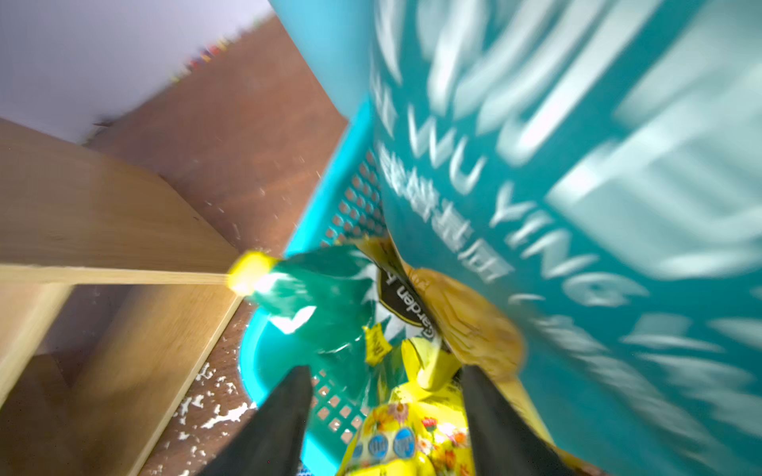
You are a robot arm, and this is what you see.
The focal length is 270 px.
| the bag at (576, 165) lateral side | right |
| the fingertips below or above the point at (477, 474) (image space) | above |
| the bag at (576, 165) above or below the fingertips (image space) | above |
